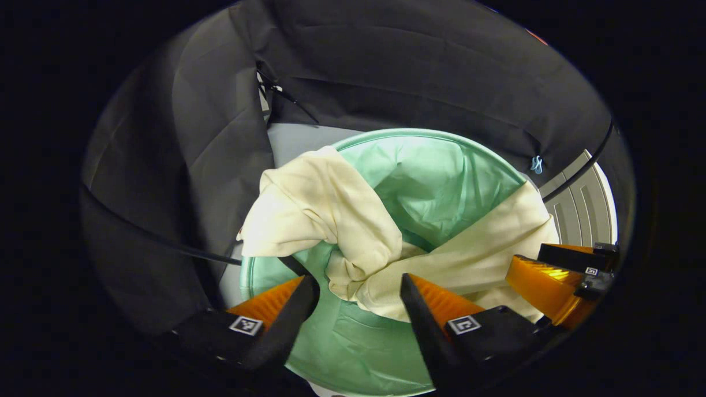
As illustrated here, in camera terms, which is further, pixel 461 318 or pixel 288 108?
pixel 288 108

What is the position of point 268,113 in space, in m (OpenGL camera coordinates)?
(-0.410, 0.472, -0.744)

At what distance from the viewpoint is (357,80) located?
587 mm

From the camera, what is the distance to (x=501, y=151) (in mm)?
728

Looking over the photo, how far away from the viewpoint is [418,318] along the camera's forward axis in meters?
0.085

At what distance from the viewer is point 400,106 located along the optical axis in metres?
0.684

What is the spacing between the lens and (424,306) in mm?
92

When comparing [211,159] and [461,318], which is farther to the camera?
[211,159]

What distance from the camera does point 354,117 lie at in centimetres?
77.6

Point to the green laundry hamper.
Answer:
(448, 181)

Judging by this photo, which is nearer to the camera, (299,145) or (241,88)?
(241,88)

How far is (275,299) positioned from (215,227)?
22.34 inches

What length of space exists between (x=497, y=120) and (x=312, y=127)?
917 mm

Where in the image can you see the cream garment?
(355, 233)

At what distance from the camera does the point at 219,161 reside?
18.74 inches

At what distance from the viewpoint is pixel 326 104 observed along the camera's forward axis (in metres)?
0.716

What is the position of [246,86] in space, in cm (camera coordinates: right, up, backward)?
(-38.8, 46.5, -46.5)

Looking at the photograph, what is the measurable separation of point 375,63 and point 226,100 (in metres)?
0.544

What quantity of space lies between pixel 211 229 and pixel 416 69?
0.968 meters
